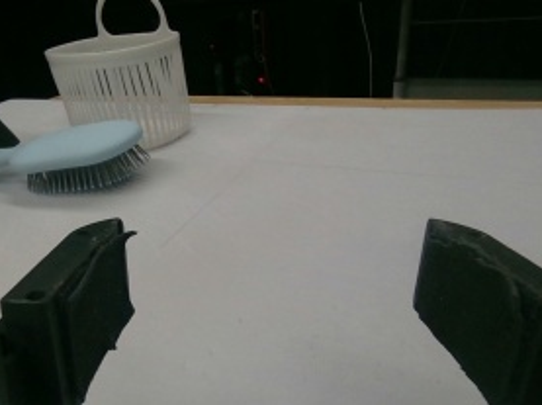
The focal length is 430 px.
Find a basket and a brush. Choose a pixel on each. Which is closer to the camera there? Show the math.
Basket: pixel (116, 71), depth ≈ 36.4 cm
Brush: pixel (81, 159), depth ≈ 31.4 cm
Depths: 31.4 < 36.4
Closer: brush
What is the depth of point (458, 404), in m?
0.155
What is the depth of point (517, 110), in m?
0.386
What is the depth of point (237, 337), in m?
0.195
